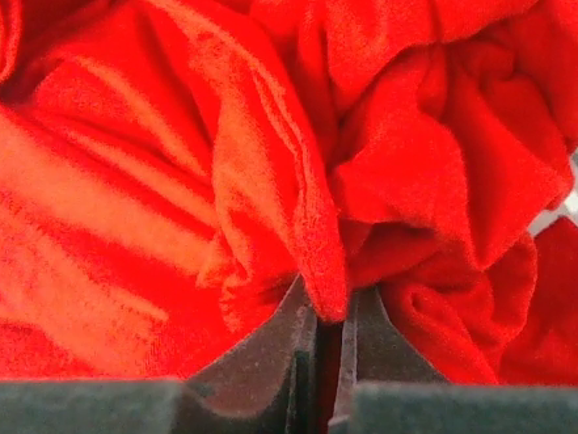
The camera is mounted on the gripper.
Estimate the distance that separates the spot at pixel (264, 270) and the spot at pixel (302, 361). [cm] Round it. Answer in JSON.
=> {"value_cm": 4}
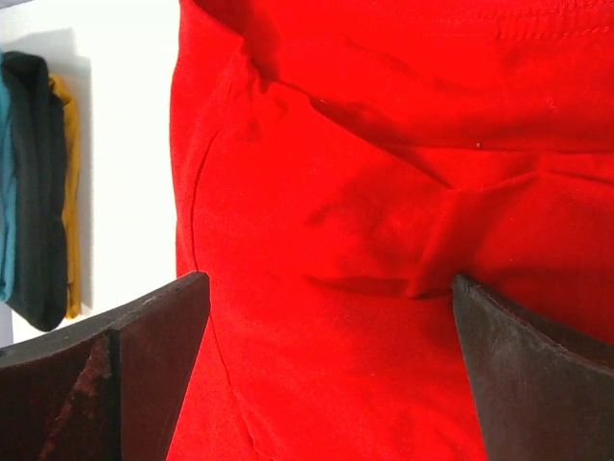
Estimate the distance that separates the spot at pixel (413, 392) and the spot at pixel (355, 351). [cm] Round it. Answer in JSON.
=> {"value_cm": 3}
